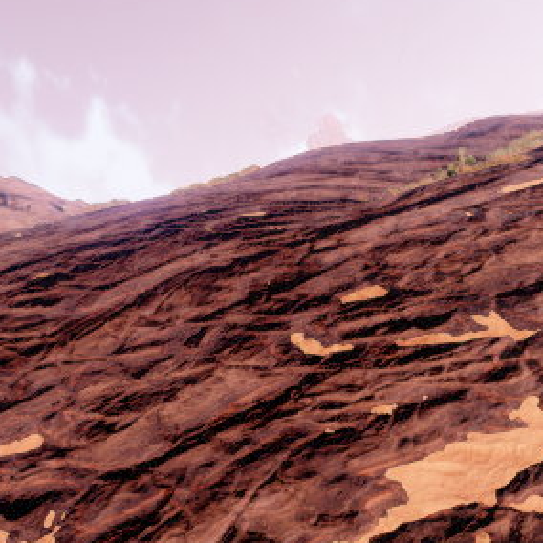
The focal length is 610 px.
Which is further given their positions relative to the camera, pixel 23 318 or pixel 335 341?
pixel 23 318

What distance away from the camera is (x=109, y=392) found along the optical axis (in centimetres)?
499

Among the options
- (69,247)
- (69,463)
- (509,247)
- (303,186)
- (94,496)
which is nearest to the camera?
(94,496)

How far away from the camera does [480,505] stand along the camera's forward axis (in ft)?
7.94

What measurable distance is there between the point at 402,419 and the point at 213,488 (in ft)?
3.58

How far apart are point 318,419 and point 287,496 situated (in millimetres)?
696

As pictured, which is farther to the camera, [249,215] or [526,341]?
[249,215]

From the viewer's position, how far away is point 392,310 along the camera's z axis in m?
4.83

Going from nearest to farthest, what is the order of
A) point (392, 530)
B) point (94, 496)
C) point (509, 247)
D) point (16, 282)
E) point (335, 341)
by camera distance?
1. point (392, 530)
2. point (94, 496)
3. point (335, 341)
4. point (509, 247)
5. point (16, 282)

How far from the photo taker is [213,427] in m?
3.96

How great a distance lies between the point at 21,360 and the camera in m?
6.10

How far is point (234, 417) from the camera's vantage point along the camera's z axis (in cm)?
398

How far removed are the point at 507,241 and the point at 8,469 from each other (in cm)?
443

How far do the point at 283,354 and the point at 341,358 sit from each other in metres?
0.53

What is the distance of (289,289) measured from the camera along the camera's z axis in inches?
230

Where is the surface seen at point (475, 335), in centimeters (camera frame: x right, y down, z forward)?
(133, 43, 403)

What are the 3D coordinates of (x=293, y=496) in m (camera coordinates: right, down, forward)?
(0.10, 1.11, 2.96)

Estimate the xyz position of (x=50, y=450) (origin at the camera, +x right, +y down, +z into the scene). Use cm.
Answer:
(-162, 132, 440)

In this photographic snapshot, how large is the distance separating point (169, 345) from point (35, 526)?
7.24 ft

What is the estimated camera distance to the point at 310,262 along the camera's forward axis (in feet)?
20.5

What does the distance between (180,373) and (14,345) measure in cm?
256

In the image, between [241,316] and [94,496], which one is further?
[241,316]

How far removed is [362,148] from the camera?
13777 millimetres
